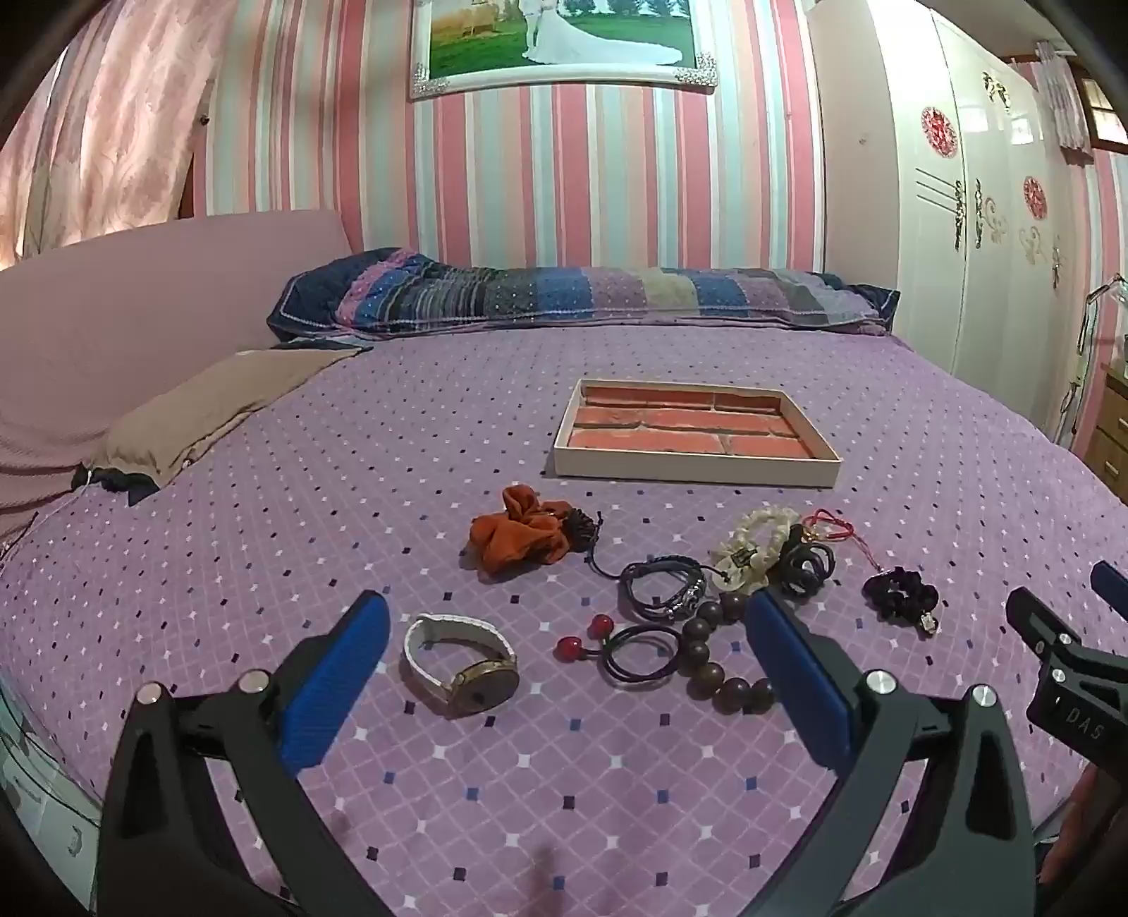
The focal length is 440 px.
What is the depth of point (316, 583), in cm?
32.3
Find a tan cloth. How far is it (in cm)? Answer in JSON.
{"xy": [237, 396], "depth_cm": 74.7}
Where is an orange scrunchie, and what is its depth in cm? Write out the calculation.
Position in the image: (530, 527)
Edge pixels: (469, 536), (564, 518)
Span in the image = sqrt((564 - 469)^2 + (536 - 518)^2) = 97 px
Physical span: about 7.8 cm
Distance = focal length * physical span / span in the image = 440 * 7.8 / 97 = 35.4 cm
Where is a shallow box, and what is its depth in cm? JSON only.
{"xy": [648, 431], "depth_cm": 58.3}
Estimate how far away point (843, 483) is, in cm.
44.9
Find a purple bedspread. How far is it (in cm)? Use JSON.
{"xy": [593, 797], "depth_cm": 18.6}
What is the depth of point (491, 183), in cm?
161.3
